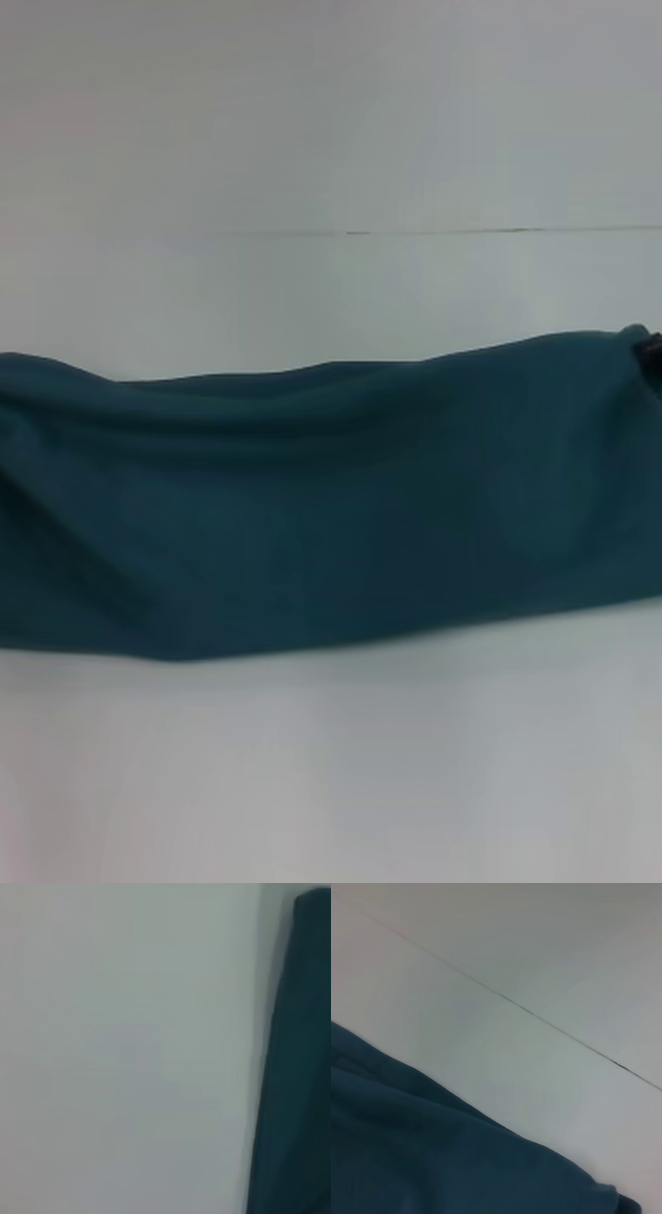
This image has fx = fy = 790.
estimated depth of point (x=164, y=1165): 0.214 m
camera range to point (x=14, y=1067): 0.203 m
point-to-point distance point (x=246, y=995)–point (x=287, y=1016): 0.014 m
